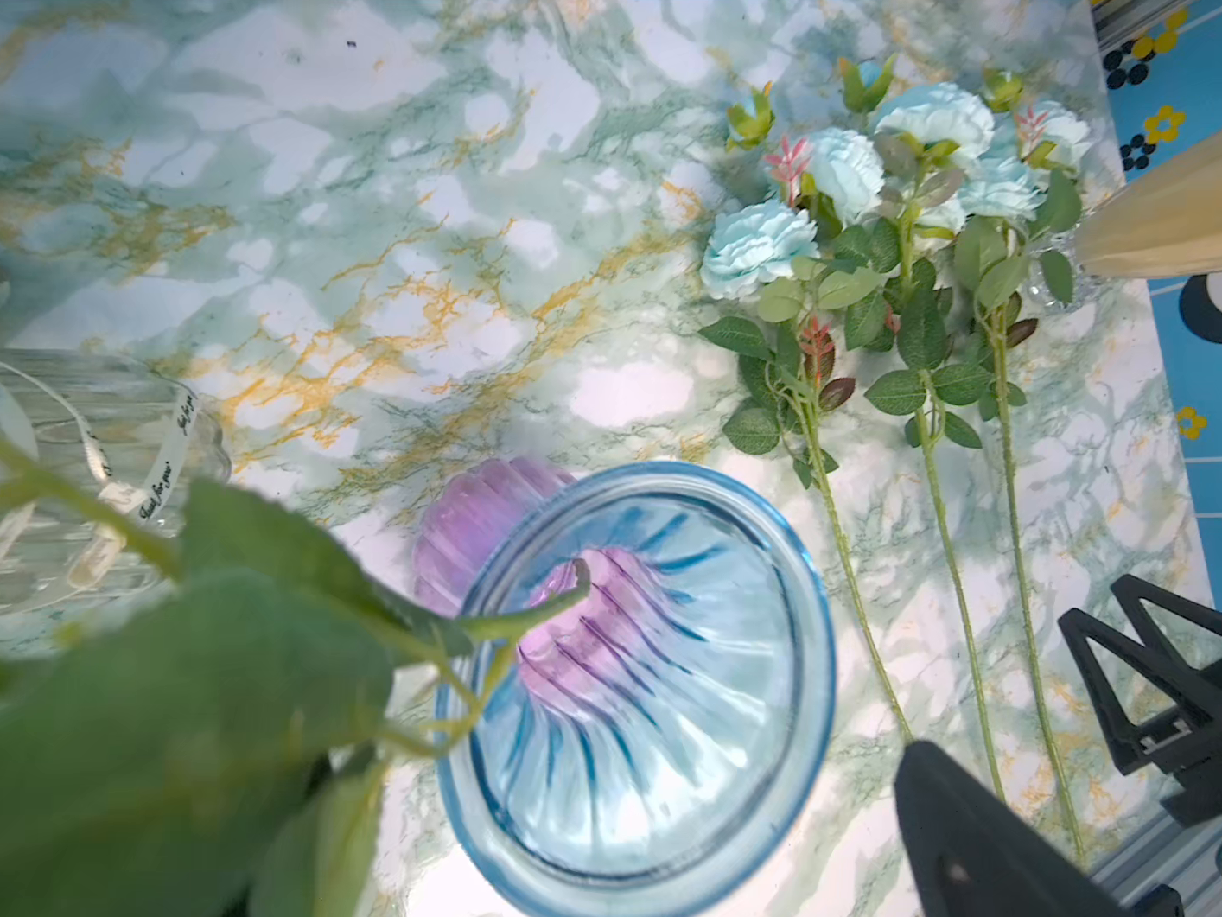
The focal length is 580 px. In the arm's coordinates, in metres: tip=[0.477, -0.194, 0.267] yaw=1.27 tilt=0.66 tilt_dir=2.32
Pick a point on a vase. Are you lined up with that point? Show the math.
Vase: at (114, 427)
Spot straight below the gripper: (445, 582)
Offset right in the picture ≈ -0.120 m
Offset up in the picture ≈ 0.065 m
Picture right, in the arm's axes = (cos(yaw), sin(yaw)) = (cos(1.27), sin(1.27)) = (0.296, 0.955)
Picture up, in the arm's axes = (-sin(yaw), cos(yaw)) = (-0.955, 0.296)
Move = offset right × picture right + offset up × picture up = -0.120 × (0.296, 0.955) + 0.065 × (-0.955, 0.296) = (-0.098, -0.095) m
New position = tip + move = (0.477, -0.194) + (-0.098, -0.095) = (0.379, -0.289) m
Length of the move = √((-0.098)² + (-0.095)²) = 0.136 m
Lined up (within 0.02 m)? 0.136 ≥ 0.02, so no
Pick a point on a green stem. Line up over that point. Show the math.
Green stem: at (926, 435)
Spot straight below the gripper: (445, 582)
Offset right in the picture ≈ 0.336 m
Offset up in the picture ≈ 0.088 m
Picture right, in the arm's axes = (cos(yaw), sin(yaw)) = (cos(1.27), sin(1.27)) = (0.296, 0.955)
Picture up, in the arm's axes = (-sin(yaw), cos(yaw)) = (-0.955, 0.296)
Move = offset right × picture right + offset up × picture up = 0.336 × (0.296, 0.955) + 0.088 × (-0.955, 0.296) = (0.015, 0.347) m
New position = tip + move = (0.477, -0.194) + (0.015, 0.347) = (0.492, 0.153) m
Length of the move = √(0.015² + 0.347²) = 0.347 m
Lined up to begin with (within 0.02 m)? 0.347 ≥ 0.02, so no
